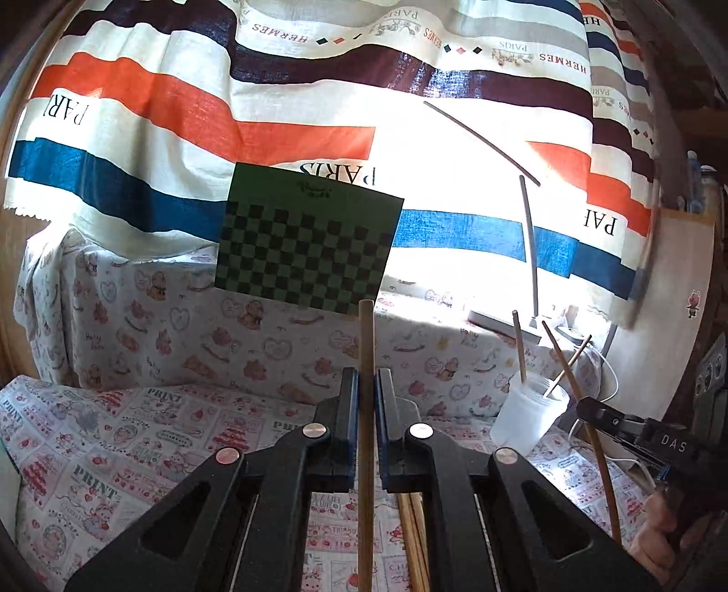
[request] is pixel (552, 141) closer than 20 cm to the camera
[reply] no
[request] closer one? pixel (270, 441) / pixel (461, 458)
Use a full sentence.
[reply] For pixel (270, 441) versus pixel (461, 458), closer to the camera is pixel (461, 458).
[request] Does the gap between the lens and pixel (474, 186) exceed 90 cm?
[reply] no
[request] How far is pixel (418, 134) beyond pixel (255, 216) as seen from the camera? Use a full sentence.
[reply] Pixel (418, 134) is more remote from the camera than pixel (255, 216) by 14.2 cm.
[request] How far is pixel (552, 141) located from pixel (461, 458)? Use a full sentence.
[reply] The distance from pixel (552, 141) to pixel (461, 458) is 46.2 cm.
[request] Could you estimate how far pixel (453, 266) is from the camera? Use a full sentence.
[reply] Looking through the camera, pixel (453, 266) is about 45.0 cm away.
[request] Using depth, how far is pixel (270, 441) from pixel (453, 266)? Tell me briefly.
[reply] Straight-line distance, pixel (270, 441) to pixel (453, 266): 37.7 cm.
